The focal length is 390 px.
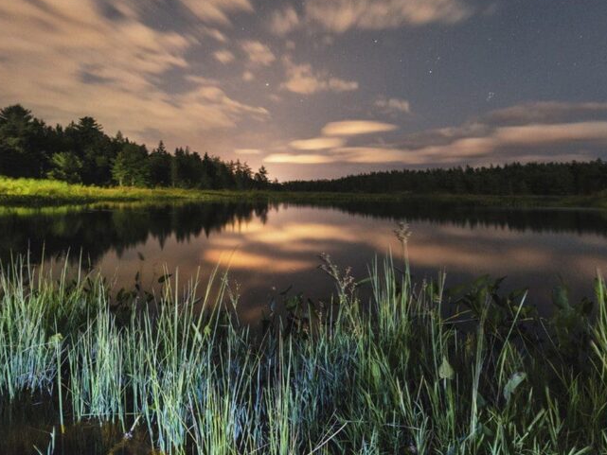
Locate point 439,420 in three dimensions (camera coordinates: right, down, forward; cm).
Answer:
(96, 137, 270)

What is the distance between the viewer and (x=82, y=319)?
5.56 m

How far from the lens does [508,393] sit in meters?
2.59

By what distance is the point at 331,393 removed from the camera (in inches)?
143

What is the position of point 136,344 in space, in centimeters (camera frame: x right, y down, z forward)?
(-197, 140, 452)

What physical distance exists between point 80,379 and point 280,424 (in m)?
3.09

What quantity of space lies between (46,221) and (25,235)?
21.8 ft

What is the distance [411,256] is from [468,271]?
8.01 feet

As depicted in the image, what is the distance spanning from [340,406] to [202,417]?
1.40 m

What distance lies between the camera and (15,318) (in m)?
4.24

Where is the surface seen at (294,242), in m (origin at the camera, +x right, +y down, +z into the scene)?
(-0.41, 0.78, 18.70)

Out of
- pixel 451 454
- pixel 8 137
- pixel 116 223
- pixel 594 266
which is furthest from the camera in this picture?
pixel 8 137

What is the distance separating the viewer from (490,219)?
110 ft

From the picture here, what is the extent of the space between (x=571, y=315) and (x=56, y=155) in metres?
80.5

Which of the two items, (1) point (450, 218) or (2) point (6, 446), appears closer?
(2) point (6, 446)

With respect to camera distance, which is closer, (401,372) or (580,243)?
(401,372)

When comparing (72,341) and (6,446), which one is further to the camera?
(72,341)

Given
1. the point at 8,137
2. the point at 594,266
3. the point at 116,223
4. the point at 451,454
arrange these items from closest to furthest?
the point at 451,454 < the point at 594,266 < the point at 116,223 < the point at 8,137

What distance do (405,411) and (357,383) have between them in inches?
24.1

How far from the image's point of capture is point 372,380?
3392 mm

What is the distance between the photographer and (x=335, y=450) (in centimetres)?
289

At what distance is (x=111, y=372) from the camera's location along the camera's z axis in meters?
3.44

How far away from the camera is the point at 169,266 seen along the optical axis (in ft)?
38.8
